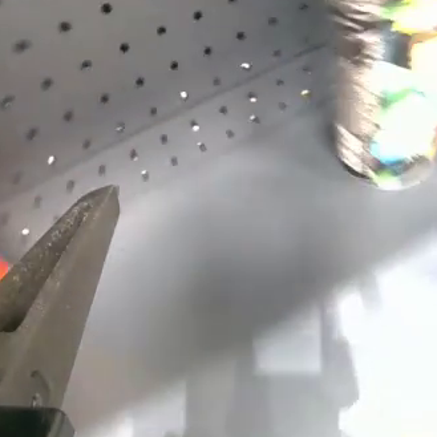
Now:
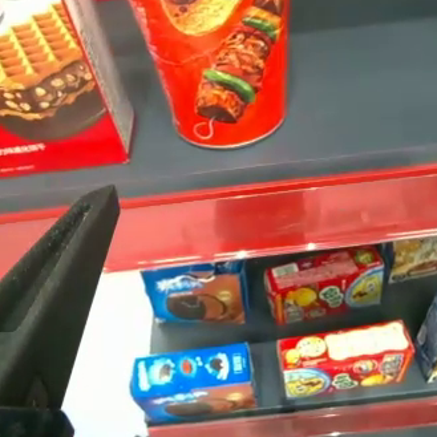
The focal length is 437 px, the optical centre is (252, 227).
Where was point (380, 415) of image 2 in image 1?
out of view
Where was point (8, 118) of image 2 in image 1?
out of view
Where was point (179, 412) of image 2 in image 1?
out of view
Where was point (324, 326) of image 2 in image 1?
out of view
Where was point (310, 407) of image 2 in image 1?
out of view
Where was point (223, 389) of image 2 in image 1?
out of view
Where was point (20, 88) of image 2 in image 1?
out of view
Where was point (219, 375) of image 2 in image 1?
out of view
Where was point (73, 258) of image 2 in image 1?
on the gripper
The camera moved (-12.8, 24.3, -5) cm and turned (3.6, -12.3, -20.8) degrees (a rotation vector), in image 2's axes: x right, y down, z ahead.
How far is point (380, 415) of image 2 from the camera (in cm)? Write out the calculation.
In image 1: out of view, so can't triangulate
Estimated depth: about 48.9 cm
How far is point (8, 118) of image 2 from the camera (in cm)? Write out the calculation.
In image 1: out of view, so can't triangulate
Estimated depth: about 21.6 cm
